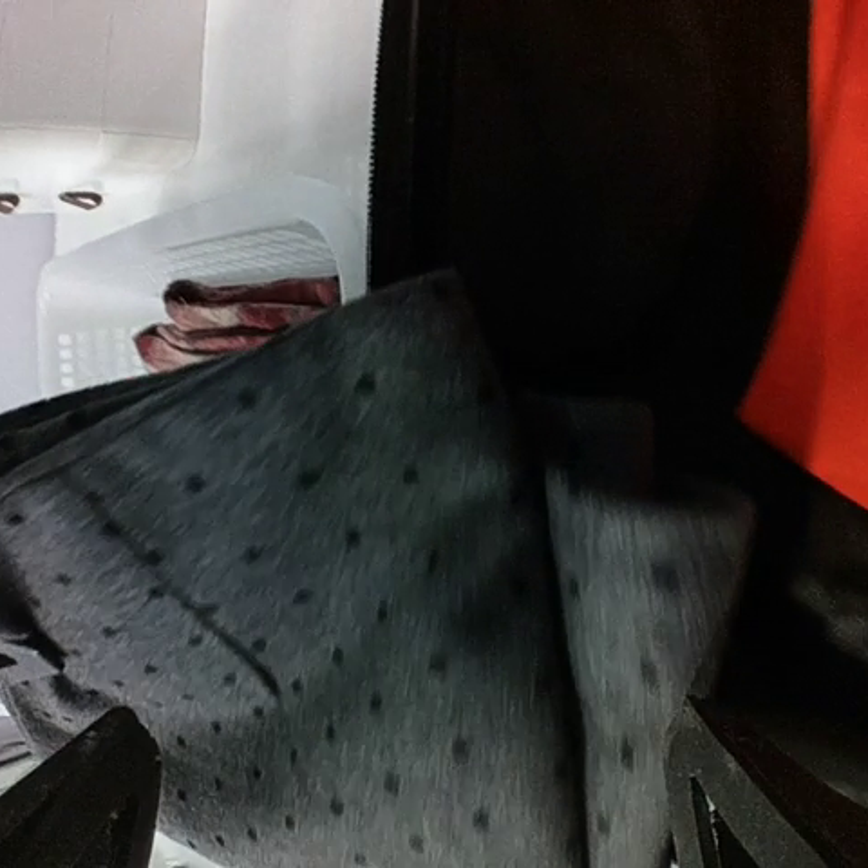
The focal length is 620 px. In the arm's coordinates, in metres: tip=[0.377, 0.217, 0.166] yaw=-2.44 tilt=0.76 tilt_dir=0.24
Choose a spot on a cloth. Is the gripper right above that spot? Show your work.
Cloth: at (281, 550)
Spot straight below the gripper: (653, 558)
Offset right in the image ~ -0.036 m
Offset up in the image ~ 0.027 m
Image right, in the arm's axes = (cos(yaw), sin(yaw)) = (cos(-2.44), sin(-2.44)) = (-0.764, -0.645)
Image up, in the arm's axes = (-sin(yaw), cos(yaw)) = (0.645, -0.764)
Move = offset right * image right + offset up * image up = -0.036 * (-0.764, -0.645) + 0.027 * (0.645, -0.764) = (0.045, 0.003) m
New position = tip + move = (0.377, 0.217) + (0.045, 0.003) = (0.422, 0.220) m
Length of the move = sqrt(0.045**2 + 0.003**2) = 0.045 m
Lined up (within 0.02 m)? 0.045 >= 0.02, so no
